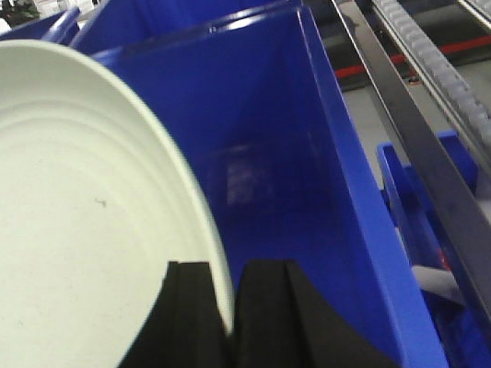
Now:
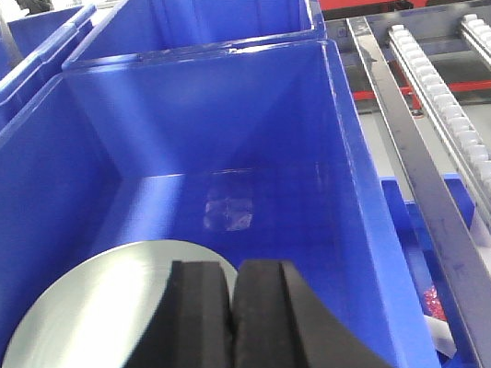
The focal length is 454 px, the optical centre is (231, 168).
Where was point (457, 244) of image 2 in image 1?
[448, 184]
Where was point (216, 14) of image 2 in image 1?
[199, 2]
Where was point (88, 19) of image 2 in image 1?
[74, 22]
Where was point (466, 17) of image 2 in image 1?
out of view
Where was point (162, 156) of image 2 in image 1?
hidden
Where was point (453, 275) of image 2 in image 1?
[446, 213]
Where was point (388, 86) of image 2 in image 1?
[371, 47]
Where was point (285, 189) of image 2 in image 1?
[281, 157]
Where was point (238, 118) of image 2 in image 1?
[227, 95]
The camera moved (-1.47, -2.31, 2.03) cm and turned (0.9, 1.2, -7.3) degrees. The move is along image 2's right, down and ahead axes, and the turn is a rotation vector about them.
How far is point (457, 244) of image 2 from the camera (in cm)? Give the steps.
In image 1: (448, 184)
Lens distortion: small
With the camera's turn undone = (448, 184) rotated by (-0.9, -1.2, 7.3) degrees = (433, 218)
Disparity in y = 218 - 244 = -26 px
Pixels from centre = 218 - 168 = 50 px
Depth = (focal length × move down - pixels from centre × move ahead) / disparity = (454 × (-2.31) - 50 × 2.03) / (-26) = (-1048.74 - 101.5) / (-26) = -1150.24 / (-26) = 44.2 cm
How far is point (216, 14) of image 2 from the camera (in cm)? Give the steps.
In image 1: (199, 2)
Lens distortion: small
With the camera's turn undone = (199, 2) rotated by (-0.9, -1.2, 7.3) degrees = (210, 7)
Disparity in y = 7 - 14 = -7 px, too small to triangulate
Estimated depth ≈ 100.5 cm
